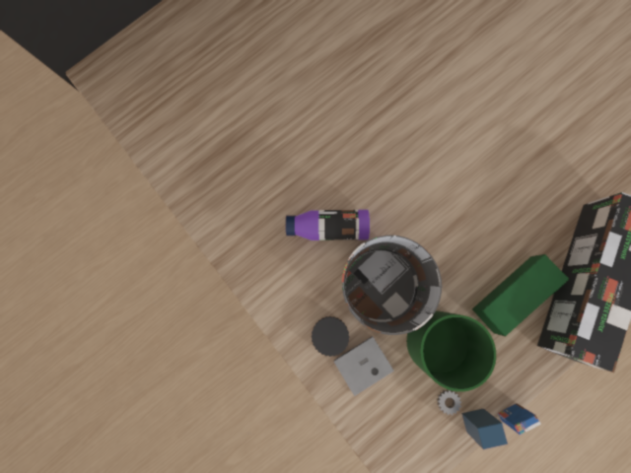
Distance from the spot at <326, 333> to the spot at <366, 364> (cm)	7.1
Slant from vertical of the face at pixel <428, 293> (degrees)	4
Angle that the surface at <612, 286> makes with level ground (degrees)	0
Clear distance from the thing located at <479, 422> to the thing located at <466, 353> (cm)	5.4
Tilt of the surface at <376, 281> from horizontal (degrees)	0
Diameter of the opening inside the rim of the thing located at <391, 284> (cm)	11.3
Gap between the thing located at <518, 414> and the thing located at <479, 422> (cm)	1.7
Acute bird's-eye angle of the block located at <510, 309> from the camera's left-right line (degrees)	40
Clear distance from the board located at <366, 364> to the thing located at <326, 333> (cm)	0.6
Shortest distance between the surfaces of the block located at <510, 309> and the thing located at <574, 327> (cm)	0.7
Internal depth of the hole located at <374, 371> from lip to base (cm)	0.8
